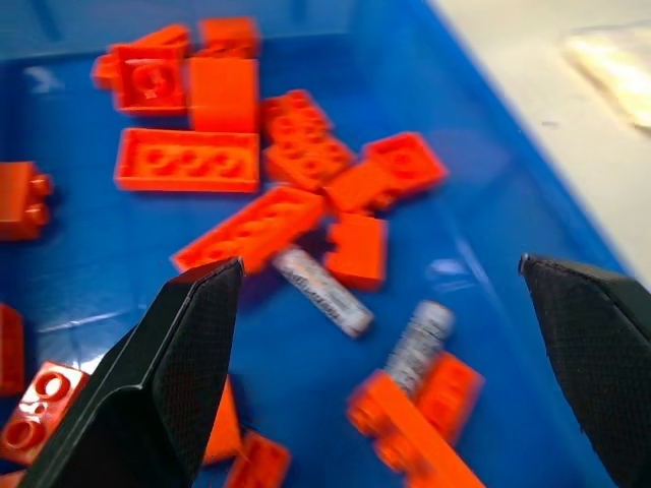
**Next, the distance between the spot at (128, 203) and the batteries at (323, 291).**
About 9.9 centimeters apart.

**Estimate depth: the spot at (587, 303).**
It's roughly 7.6 centimeters from the lens.

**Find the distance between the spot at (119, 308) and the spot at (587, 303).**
I get 15.6 centimeters.

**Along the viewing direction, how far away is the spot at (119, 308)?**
15.9 centimeters, roughly.

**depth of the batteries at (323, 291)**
The batteries at (323, 291) sits about 16.7 centimeters away.

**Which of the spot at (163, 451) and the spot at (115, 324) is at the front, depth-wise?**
The spot at (163, 451) is closest.

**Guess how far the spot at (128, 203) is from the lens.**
Looks like 18.3 centimeters.

